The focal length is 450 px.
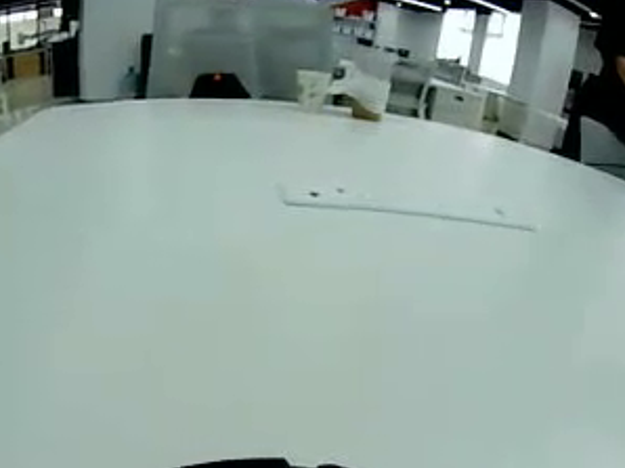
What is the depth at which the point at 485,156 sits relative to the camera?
82.2 centimetres

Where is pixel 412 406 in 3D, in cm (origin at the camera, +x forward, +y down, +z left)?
(20.5, 8.4, -5.1)

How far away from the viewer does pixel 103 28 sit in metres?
4.461

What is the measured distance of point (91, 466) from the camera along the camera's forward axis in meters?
0.145

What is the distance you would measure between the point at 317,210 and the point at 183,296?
0.183 metres

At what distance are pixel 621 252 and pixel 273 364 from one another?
540 mm

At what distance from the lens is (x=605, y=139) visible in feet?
4.071

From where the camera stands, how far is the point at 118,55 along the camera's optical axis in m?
4.643

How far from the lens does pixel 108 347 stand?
0.695ft

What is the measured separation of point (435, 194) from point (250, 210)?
240 mm

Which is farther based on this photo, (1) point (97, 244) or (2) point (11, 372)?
(1) point (97, 244)

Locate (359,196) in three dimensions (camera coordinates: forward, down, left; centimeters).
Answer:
(46.3, -4.0, -4.9)

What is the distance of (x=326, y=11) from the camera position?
1.071 meters

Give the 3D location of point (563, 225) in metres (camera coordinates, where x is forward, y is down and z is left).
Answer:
(0.538, -0.030, -0.340)

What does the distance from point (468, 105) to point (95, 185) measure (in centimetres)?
353.0

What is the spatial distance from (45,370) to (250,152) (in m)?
0.417

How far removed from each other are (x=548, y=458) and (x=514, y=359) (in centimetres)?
7.8

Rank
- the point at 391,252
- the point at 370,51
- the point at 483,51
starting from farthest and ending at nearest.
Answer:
1. the point at 483,51
2. the point at 370,51
3. the point at 391,252

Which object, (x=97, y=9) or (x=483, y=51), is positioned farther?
(x=483, y=51)

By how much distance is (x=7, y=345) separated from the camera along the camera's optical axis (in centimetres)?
20.0

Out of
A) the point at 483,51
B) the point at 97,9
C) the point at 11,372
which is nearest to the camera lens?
the point at 11,372

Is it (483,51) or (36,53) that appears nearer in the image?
(36,53)

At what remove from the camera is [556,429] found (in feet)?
0.666
